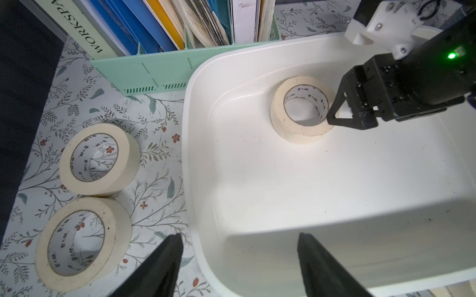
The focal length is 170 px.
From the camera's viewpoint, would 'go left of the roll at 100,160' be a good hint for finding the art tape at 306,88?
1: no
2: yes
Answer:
1
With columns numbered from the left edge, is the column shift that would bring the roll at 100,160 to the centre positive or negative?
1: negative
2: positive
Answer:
2
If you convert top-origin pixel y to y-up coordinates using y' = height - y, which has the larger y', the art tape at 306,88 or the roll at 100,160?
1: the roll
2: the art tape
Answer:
2
